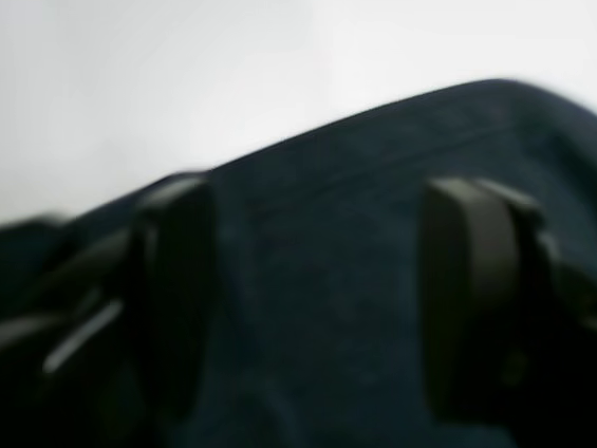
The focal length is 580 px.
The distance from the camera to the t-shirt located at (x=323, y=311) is 210 millimetres.
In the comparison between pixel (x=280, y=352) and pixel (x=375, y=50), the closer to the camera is pixel (x=280, y=352).
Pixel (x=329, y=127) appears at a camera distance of 229 millimetres.
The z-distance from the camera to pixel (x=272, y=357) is 195 millimetres.
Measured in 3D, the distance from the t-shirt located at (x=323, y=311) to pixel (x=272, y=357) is 27 millimetres.
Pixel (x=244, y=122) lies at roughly 210 millimetres from the camera.
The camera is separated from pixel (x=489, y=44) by 291 millimetres.
